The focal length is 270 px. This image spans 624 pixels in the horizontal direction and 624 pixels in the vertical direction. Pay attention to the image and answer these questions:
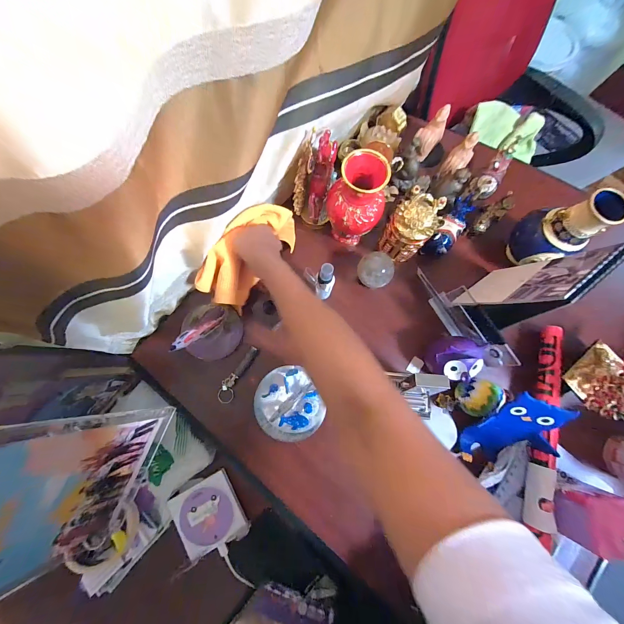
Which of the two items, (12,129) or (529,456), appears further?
(529,456)

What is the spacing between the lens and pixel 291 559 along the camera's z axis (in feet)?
1.447

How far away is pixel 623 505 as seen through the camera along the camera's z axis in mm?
346

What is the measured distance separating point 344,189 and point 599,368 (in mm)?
467

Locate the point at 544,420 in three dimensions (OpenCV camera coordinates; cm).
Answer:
(30.0, 14.0, 34.8)

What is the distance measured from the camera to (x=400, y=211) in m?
0.382

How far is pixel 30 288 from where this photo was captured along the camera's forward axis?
245mm

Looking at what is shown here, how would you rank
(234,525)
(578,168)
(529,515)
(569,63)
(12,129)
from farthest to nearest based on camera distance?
(578,168) > (569,63) > (234,525) > (529,515) > (12,129)

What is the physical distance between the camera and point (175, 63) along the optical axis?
0.200m

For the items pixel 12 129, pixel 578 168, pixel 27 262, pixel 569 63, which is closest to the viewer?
pixel 12 129

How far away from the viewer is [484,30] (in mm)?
714

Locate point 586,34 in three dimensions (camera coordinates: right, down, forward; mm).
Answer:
(968, -979, 952)

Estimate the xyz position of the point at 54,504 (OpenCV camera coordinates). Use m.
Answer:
(-0.181, 0.136, 0.190)

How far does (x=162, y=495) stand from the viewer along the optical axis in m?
0.445

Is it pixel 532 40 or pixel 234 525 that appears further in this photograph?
pixel 532 40

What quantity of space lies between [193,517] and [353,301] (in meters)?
0.444

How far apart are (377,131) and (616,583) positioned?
0.812m

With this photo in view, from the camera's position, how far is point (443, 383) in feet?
1.154

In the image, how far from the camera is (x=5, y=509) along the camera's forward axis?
0.530 feet

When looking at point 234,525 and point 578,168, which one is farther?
point 578,168

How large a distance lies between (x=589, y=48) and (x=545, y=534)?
1.553 meters

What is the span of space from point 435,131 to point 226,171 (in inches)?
16.02

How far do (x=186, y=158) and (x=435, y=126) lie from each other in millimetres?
447
